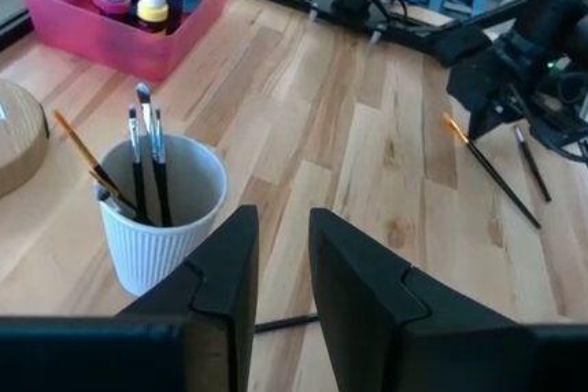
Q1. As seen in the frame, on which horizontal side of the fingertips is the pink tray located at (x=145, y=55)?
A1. left

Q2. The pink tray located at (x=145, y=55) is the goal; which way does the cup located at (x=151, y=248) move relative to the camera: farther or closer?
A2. farther

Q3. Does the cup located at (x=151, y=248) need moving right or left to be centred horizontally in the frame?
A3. right

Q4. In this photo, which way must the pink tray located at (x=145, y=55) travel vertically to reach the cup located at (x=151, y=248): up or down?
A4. down

